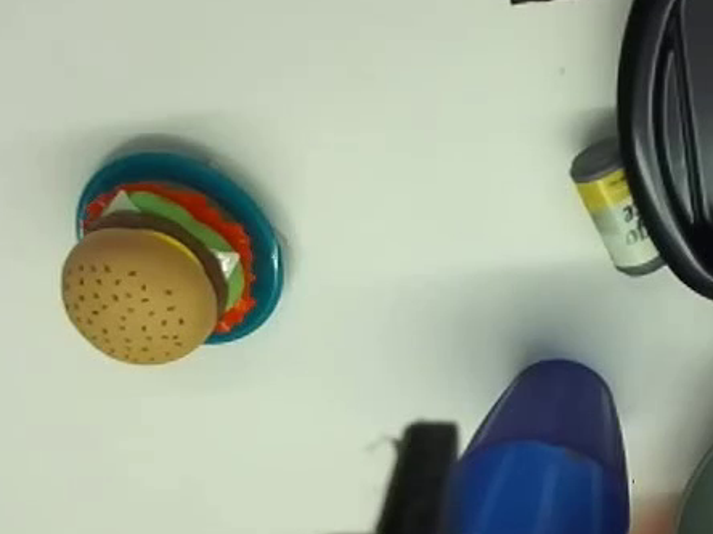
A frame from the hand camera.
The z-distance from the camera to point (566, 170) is 50 centimeters.
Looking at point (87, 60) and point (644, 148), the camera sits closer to point (644, 148).
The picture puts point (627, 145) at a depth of 46 centimeters.
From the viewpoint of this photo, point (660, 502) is 57 centimeters away.
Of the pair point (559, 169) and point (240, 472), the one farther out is point (240, 472).
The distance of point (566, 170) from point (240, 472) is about 25 centimeters.
